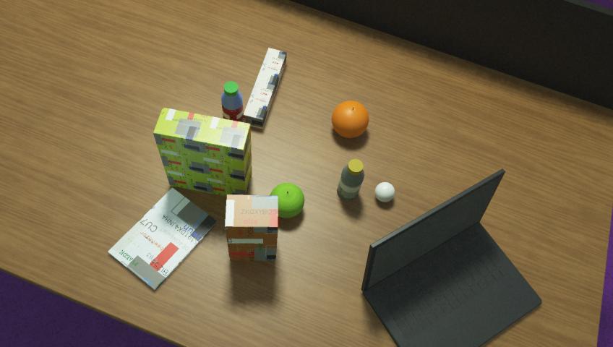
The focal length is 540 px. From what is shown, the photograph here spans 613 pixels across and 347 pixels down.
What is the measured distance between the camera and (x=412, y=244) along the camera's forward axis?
1.021m

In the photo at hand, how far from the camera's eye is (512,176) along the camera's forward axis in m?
1.237

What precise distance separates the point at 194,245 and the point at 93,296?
0.687 feet

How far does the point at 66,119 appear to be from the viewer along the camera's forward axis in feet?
4.009

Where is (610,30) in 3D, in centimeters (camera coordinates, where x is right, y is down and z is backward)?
(65.5, -30.9, -117.3)

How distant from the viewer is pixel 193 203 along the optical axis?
1137 millimetres

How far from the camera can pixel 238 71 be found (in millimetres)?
1322

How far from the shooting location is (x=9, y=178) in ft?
3.751

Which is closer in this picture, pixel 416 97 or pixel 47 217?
pixel 47 217

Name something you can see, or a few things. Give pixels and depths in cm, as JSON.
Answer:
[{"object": "box", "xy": [264, 88], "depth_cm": 125.6}, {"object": "bottle", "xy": [232, 103], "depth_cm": 116.0}, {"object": "laptop", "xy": [447, 277], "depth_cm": 109.7}]

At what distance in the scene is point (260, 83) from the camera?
4.141 feet

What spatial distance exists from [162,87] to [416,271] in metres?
0.713

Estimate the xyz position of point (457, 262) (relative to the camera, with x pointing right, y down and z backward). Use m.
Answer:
(0.309, 0.181, -1.114)

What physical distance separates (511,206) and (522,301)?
8.52 inches

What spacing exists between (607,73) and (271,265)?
0.895 meters

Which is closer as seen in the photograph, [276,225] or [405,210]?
[276,225]

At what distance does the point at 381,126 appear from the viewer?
127.6 centimetres
